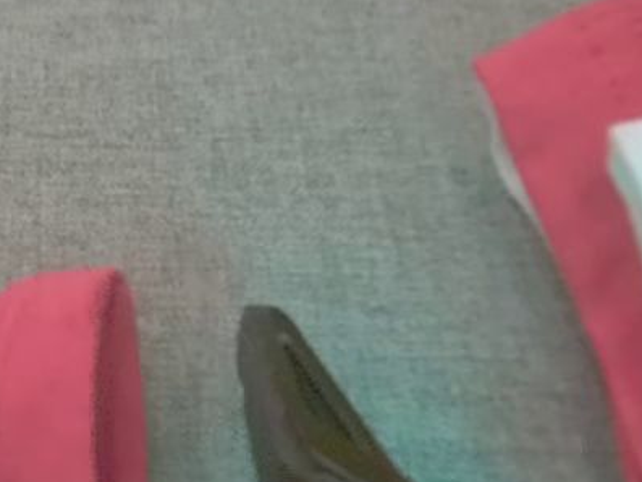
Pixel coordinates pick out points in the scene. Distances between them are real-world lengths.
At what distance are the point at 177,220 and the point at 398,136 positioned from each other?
0.123 ft

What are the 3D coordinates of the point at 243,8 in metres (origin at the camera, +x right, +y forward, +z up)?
(-0.013, 0.141, 0.040)

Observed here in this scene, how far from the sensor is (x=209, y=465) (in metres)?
0.10

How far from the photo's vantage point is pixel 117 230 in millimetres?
116

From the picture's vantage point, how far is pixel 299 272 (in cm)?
11.9

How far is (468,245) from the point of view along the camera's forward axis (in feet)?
0.42

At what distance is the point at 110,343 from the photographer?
0.324 ft

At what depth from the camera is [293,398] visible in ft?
0.30

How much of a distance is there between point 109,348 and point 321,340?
0.101ft

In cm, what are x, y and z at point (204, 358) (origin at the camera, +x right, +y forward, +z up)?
(-1.6, 11.0, -1.6)

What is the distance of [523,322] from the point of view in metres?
0.12

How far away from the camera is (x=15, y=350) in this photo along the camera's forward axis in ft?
0.30

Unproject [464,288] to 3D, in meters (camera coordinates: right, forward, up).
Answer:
(0.019, 0.123, -0.007)

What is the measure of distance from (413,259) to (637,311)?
3.0 cm

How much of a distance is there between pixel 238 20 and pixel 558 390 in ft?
0.25

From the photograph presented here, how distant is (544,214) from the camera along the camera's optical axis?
0.366 feet
